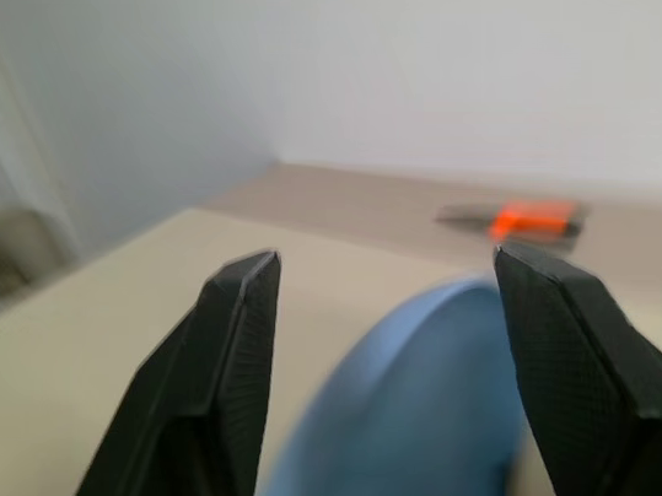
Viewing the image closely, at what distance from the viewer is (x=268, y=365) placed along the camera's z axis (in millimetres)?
84

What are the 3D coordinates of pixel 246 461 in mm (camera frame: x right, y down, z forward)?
(-12, 30, 69)

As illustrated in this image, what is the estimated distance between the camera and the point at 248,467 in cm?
7.0

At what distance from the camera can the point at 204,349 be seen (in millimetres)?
65

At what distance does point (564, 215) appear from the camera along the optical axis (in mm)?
525

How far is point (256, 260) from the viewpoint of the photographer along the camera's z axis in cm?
8.7

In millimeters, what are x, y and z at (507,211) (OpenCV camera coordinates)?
(204, -42, 554)

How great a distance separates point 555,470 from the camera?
0.239 feet

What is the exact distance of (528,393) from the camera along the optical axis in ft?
0.272

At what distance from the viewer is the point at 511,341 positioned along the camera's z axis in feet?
0.315

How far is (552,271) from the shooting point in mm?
76

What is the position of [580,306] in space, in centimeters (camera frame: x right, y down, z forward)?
(3.5, 0.8, 6.8)
